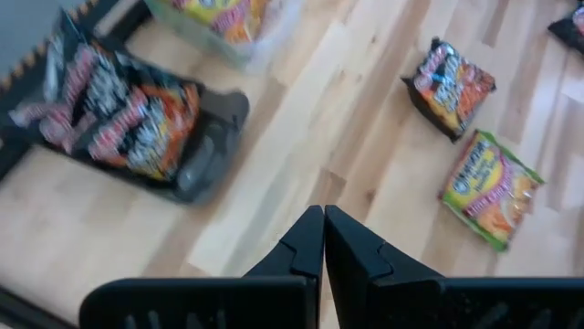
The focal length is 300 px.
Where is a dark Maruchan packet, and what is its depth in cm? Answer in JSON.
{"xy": [451, 86], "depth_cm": 40.9}
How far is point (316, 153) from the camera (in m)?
0.403
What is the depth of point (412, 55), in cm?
47.8
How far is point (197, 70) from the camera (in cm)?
41.1
